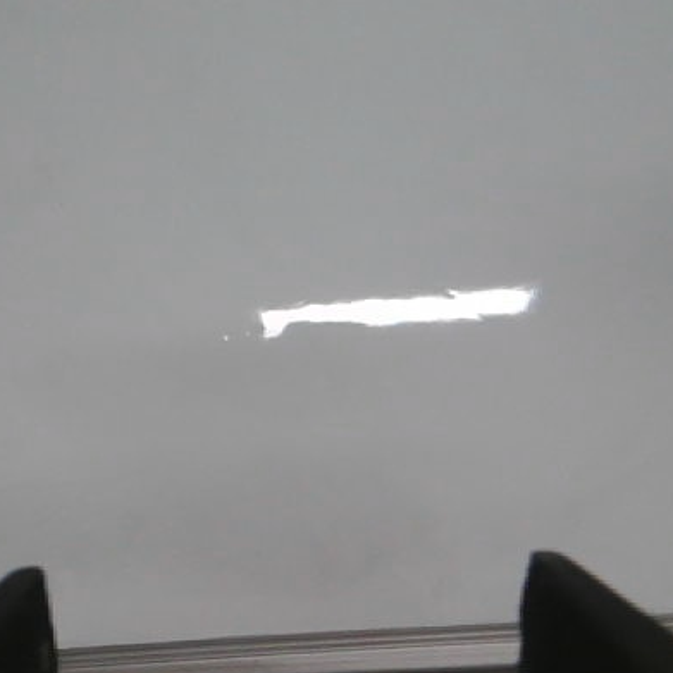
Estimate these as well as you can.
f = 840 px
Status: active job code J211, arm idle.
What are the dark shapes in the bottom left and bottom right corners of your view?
They look like the fingers of my own gripper.
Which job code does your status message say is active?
The active job code is J211.
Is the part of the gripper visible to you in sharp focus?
No, the gripper's dark fingers look blurry.
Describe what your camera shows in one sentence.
A plain, glossy grey-white surface like a whiteboard fills most of the view, with a bright streak of reflected light near the middle, a strip along the bottom edge, and two dark gripper fingers in the lower corners.
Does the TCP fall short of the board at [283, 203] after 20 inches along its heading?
No
